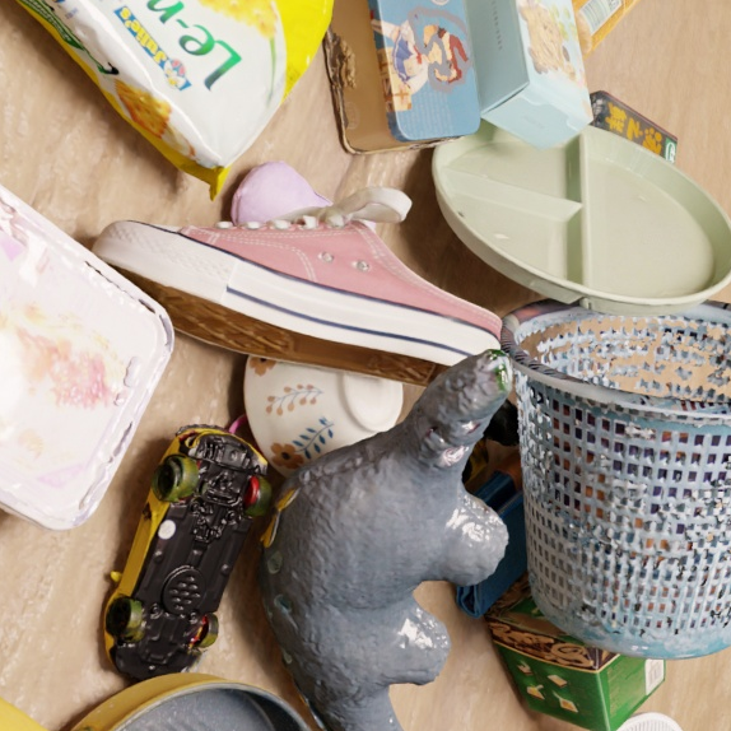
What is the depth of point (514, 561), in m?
0.86
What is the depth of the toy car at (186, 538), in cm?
68.2
